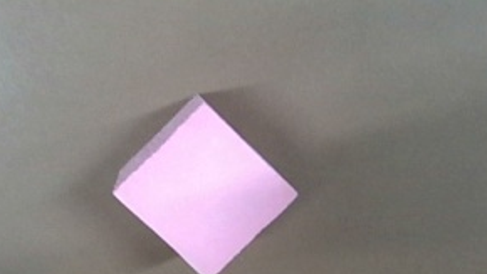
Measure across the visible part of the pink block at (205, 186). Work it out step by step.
Physical span ≈ 5.8 cm
Edge pixels: (158, 234), (247, 145)
Span in the image = √((247 − 158)² + (234 − 145)²) = 126 px
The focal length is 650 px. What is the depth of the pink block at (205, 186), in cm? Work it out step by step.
Distance from the camera = focal length × physical span ÷ span in the image = 650 × 5.8 ÷ 126 = 29.9 cm
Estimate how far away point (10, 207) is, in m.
0.36
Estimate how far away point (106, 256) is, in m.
0.37
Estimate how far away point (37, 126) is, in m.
0.35
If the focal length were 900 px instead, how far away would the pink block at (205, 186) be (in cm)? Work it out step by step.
Distance from the camera = focal length × physical span ÷ span in the image = 900 × 5.8 ÷ 126 = 41.4 cm
